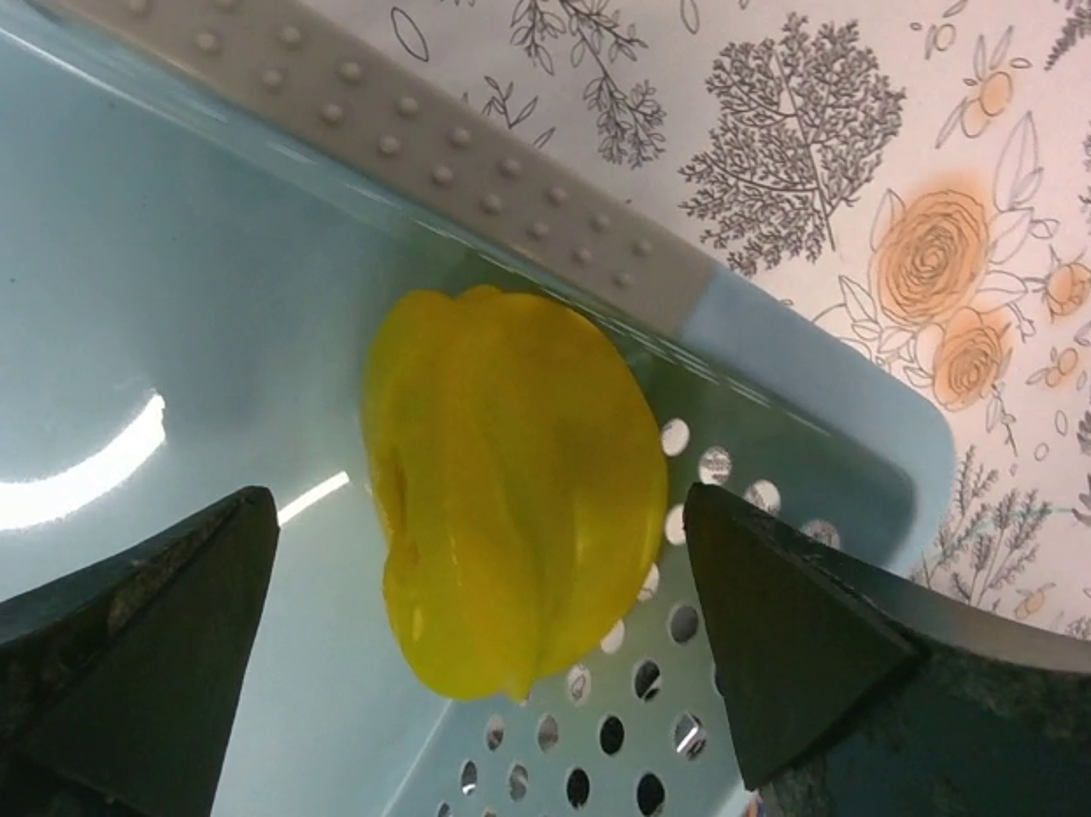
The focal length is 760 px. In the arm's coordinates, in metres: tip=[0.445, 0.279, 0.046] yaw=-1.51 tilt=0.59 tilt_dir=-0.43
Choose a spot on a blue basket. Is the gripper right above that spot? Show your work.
Blue basket: pixel (74, 265)
Spot straight below the gripper: (478, 497)
Error right in the image ≈ -0.071 m
Error up in the image ≈ 0.044 m
Image right, in the arm's axes = (cos(yaw), sin(yaw)) = (cos(-1.51), sin(-1.51)) = (0.061, -0.998)
Image up, in the arm's axes = (-sin(yaw), cos(yaw)) = (0.998, 0.061)
Move = error right × image right + error up × image up = -0.071 × (0.061, -0.998) + 0.044 × (0.998, 0.061) = (0.040, 0.074) m
Goal = tip + move = (0.445, 0.279) + (0.040, 0.074) = (0.485, 0.353) m
Distance to move = √(0.040² + 0.074²) = 0.084 m
Lined up (within 0.02 m)? 0.084 ≥ 0.02, so no
